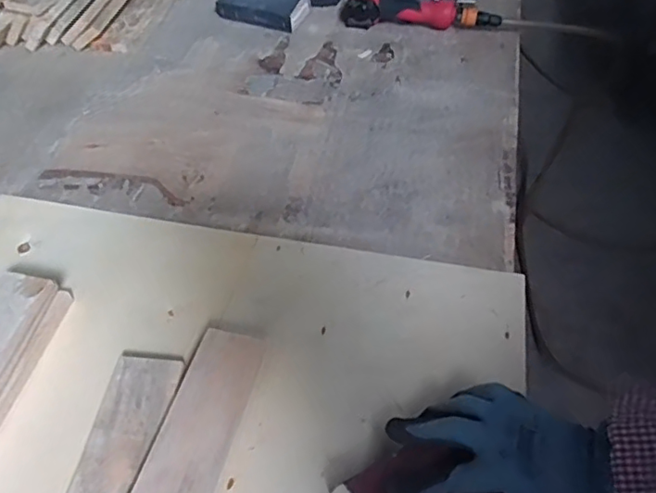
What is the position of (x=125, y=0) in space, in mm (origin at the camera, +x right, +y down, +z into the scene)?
(-333, -405, 948)

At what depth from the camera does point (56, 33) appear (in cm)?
89.6

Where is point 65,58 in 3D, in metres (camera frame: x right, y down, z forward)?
(-0.405, -0.289, 0.889)

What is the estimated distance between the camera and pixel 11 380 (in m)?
0.506

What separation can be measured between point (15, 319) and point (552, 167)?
1432mm

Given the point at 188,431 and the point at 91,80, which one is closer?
the point at 188,431

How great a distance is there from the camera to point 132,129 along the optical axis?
0.778 metres

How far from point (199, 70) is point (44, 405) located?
54.0 cm

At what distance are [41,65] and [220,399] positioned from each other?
66.6 cm

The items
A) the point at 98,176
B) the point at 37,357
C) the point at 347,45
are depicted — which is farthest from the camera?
the point at 347,45

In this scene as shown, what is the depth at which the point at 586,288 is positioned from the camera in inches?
55.15

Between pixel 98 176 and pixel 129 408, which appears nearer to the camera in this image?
pixel 129 408

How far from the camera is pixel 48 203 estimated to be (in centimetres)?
68.1

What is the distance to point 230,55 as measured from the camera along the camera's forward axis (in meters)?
0.885

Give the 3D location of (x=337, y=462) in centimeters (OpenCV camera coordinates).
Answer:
(0.8, 18.1, 46.9)

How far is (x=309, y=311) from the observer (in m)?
0.571

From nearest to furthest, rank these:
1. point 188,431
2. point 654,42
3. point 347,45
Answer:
point 188,431
point 347,45
point 654,42

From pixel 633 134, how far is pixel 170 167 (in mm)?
1437

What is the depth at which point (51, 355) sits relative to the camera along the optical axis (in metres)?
0.541

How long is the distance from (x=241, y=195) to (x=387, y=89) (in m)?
0.280

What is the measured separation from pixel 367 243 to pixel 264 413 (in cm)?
22.6

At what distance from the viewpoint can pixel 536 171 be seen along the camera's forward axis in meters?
1.538

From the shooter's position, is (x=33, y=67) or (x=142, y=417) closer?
(x=142, y=417)
